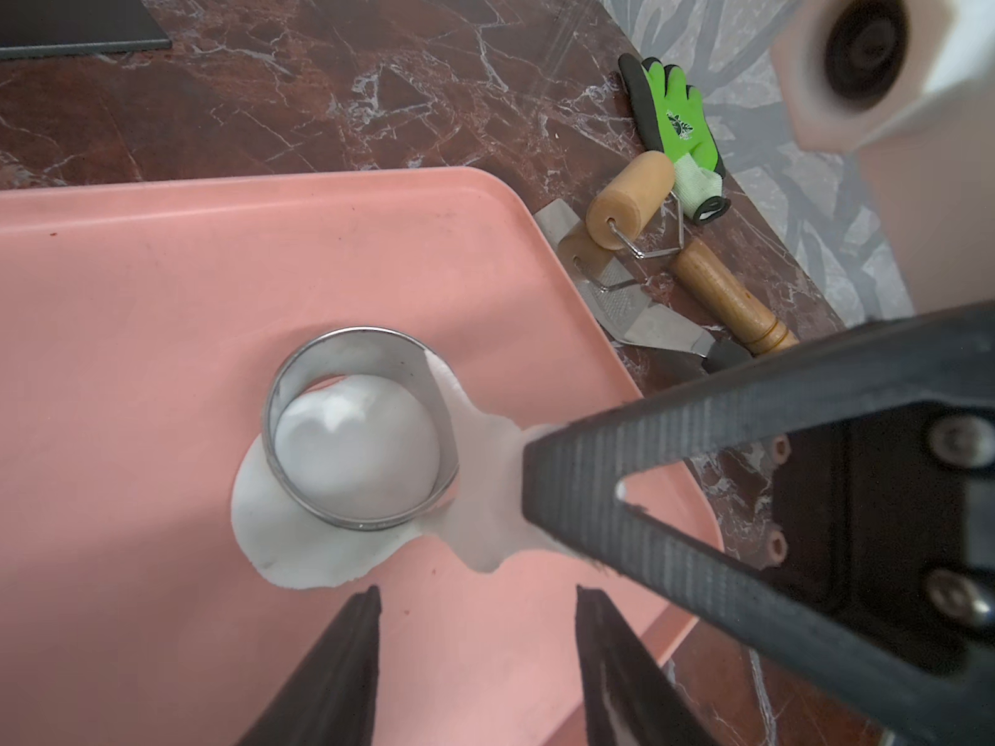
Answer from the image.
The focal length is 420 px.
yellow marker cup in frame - 0
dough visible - 1
